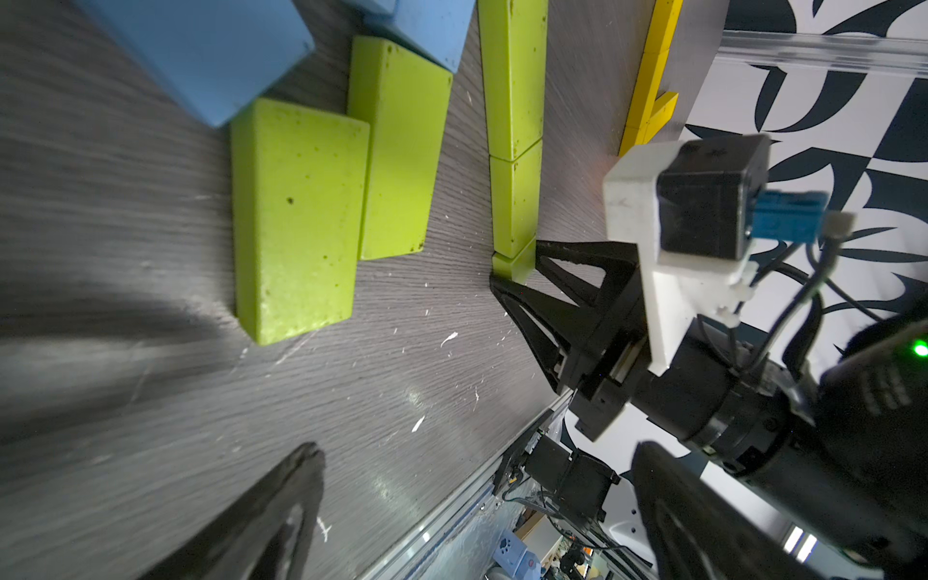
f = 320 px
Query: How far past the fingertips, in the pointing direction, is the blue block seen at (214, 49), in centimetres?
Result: About 1.1cm along the axis.
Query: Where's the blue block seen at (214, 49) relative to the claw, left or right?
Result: From what I can see, left.
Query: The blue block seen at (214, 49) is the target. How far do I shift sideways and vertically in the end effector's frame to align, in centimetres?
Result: In gripper coordinates, pointing the fingers straight at the blue block seen at (214, 49) calls for a shift of 4.9cm to the left and 9.7cm up.
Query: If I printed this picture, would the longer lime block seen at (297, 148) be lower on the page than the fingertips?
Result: No.
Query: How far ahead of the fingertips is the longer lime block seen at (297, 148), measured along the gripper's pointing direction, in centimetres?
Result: 2.3cm ahead.
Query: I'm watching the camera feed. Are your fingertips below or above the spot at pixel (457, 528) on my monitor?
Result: The fingertips appear above the spot at pixel (457, 528) in the image.
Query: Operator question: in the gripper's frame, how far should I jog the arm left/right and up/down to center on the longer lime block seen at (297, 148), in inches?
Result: The gripper should go 1.7in to the left and 3.1in up.
